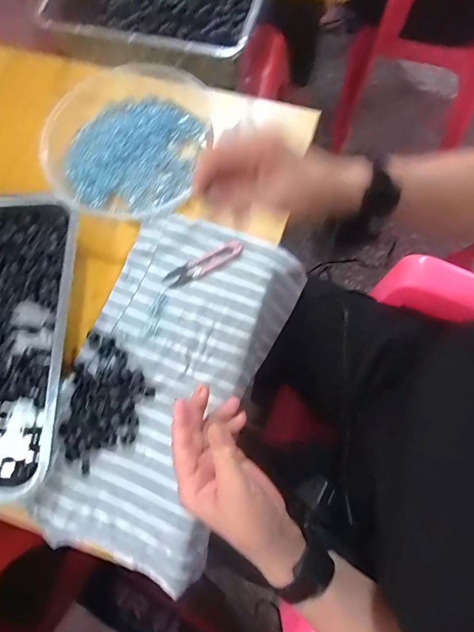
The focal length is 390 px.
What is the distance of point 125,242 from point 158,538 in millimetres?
338

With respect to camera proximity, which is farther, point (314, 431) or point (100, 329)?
point (314, 431)

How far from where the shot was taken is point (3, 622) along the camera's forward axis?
1.996 feet

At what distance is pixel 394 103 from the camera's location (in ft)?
3.736

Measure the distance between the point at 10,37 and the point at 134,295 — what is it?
2.094 ft

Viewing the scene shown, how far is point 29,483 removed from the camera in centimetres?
39.0

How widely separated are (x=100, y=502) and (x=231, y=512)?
0.587 ft

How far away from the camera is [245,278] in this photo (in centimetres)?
47.0

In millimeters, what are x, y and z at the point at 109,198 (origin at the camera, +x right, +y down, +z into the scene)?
(-166, -154, 506)

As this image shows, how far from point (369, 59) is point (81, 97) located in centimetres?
71.8

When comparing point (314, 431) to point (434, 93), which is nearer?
point (314, 431)

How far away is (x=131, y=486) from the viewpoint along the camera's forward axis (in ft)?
1.358

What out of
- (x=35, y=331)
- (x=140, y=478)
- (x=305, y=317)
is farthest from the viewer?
(x=305, y=317)

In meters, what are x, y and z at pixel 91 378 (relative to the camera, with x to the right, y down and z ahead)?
(-0.165, 0.071, 0.441)

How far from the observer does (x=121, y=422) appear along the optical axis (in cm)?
42.8

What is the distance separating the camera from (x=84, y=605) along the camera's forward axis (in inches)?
27.02

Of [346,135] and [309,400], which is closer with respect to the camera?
[309,400]

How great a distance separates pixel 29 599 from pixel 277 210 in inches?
29.47

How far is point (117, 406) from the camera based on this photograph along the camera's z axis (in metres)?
0.430

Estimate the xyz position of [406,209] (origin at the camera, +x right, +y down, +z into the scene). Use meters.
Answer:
(0.172, -0.108, 0.393)

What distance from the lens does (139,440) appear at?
0.427 m

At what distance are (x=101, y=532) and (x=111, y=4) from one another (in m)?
0.748

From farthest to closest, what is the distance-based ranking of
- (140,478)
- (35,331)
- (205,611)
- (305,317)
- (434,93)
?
1. (434,93)
2. (205,611)
3. (305,317)
4. (35,331)
5. (140,478)
